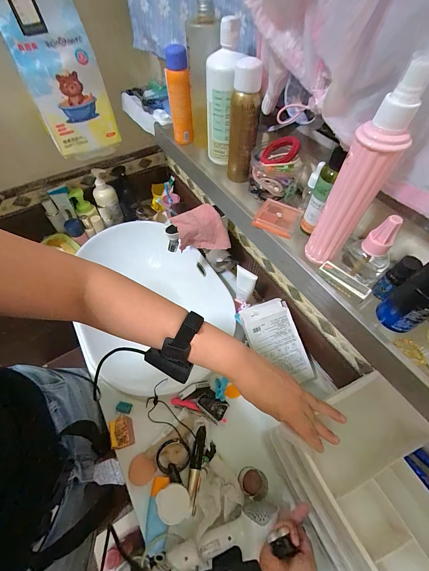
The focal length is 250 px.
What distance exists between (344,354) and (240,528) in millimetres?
374

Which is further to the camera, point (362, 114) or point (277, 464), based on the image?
point (277, 464)

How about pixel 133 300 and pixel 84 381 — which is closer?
pixel 133 300

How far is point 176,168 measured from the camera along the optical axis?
85.5cm

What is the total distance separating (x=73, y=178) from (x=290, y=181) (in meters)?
0.683

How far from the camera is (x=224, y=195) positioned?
43.5cm

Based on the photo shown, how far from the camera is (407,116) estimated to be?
194 mm

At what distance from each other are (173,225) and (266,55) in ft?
1.178

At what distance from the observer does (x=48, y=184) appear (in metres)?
0.746

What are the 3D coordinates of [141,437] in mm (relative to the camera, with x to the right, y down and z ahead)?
(-164, 341, 559)

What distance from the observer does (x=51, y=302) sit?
289 millimetres

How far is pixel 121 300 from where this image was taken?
319 millimetres

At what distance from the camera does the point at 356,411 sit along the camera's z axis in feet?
1.293

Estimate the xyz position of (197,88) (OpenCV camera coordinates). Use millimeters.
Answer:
(-30, -342, 433)

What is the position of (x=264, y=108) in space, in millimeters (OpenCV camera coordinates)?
(71, -250, 352)

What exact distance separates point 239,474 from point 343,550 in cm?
20.6

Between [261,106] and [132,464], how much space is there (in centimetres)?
69.9

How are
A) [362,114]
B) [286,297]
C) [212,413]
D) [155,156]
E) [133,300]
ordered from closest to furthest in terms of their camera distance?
[362,114]
[133,300]
[212,413]
[286,297]
[155,156]

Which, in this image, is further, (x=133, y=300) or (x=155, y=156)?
(x=155, y=156)

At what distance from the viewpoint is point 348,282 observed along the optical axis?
308 millimetres

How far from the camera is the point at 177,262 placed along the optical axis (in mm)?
858

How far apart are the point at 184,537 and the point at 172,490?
7.5 centimetres

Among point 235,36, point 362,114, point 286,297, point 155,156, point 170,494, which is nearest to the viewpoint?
point 362,114
